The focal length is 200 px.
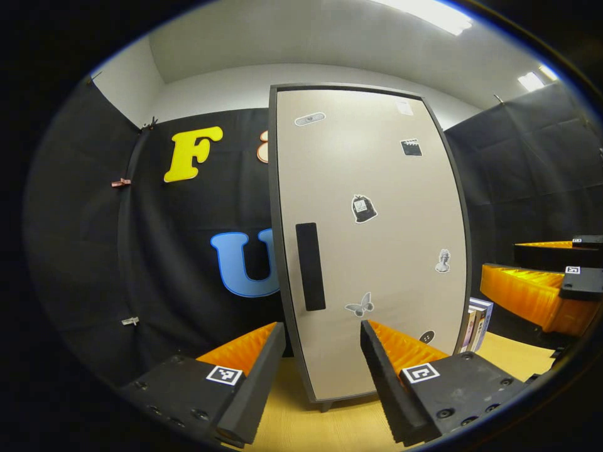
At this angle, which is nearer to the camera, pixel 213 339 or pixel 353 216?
pixel 353 216

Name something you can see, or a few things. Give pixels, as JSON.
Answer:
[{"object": "wooden table", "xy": [321, 427]}]

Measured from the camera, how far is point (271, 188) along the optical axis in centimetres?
33.4

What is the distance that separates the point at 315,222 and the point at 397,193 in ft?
0.547

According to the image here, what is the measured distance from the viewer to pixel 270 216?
32.36 inches

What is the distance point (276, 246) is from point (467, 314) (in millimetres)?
460

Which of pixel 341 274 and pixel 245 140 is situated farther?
pixel 245 140

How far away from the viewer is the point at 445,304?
0.314 metres

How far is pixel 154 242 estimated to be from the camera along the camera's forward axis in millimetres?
722

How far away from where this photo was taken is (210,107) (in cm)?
90.4

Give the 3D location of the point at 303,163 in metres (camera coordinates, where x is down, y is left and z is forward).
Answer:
(-0.126, -0.002, 0.342)

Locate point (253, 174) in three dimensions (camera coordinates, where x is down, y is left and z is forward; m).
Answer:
(-0.254, 0.214, 0.842)

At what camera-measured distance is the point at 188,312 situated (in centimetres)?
70.8

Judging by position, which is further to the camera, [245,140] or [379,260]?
[245,140]

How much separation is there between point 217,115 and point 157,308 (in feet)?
3.687

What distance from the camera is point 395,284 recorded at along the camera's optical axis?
0.319 m

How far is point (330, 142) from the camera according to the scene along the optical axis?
0.349m

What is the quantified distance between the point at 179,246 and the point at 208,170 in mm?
397
